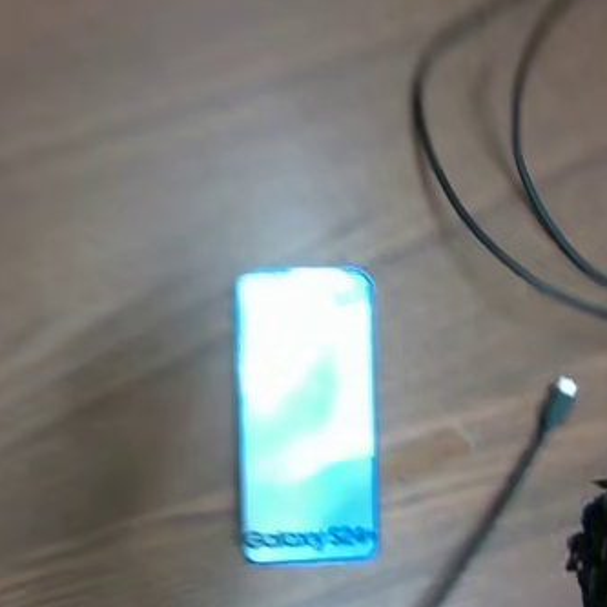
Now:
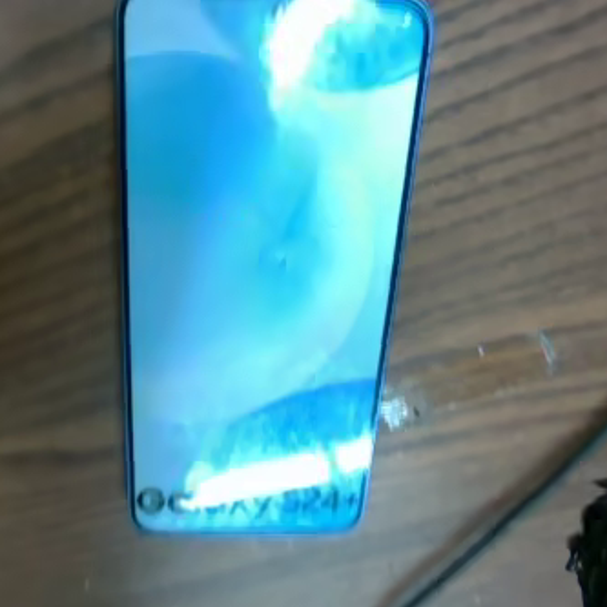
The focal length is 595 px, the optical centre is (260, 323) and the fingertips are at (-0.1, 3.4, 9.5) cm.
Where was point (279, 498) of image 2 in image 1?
[328, 535]
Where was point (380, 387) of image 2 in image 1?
[377, 464]
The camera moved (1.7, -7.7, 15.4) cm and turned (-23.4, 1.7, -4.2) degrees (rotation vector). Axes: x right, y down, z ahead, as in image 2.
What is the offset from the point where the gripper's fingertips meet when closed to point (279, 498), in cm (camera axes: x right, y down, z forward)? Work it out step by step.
In image 1: (328, 535)
Lens distortion: small
With the camera's turn undone = (328, 535) rotated by (23.4, -1.7, 4.2) degrees = (300, 287)
Shift in y = 287 - 498 = -211 px
Pixels from centre = 287 - 323 = -36 px
Depth = (focal length * move down - pixels from centre * move ahead) / shift = (595 * (-7.7) - (-36) * 15.4) / (-211) = (-4581.5 - (-554.4)) / (-211) = -4027.1 / (-211) = 19.1 cm
Right of the camera = (x - centre x) * depth / focal length = (279 - 260) * 19.1 / 595 = 0.6 cm
Down from the camera = (y - centre y) * depth / focal length = (498 - 323) * 19.1 / 595 = 5.6 cm
From the fingertips = (right, down, depth) - fingertips = (0.6, 5.6, 19.1) - (-0.1, 3.4, 9.5) = (0.7, 2.2, 9.6) cm
Between the fingers? no
